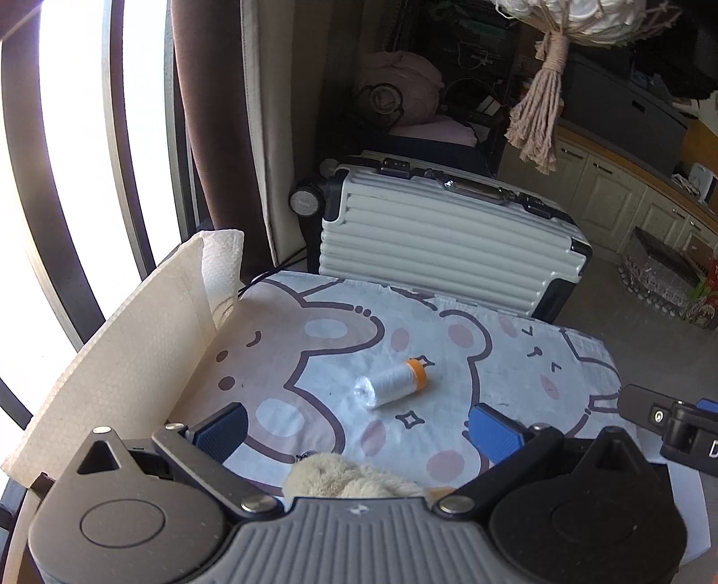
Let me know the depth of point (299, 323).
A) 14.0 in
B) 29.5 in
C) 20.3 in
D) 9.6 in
C
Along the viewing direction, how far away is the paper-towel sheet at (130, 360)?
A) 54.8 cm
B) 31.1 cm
B
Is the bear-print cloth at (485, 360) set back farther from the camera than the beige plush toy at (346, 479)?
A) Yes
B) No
A
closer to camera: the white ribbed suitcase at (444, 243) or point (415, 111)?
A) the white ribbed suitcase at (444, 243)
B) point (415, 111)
A
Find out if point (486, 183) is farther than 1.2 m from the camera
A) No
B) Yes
A
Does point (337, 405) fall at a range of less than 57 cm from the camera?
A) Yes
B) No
A
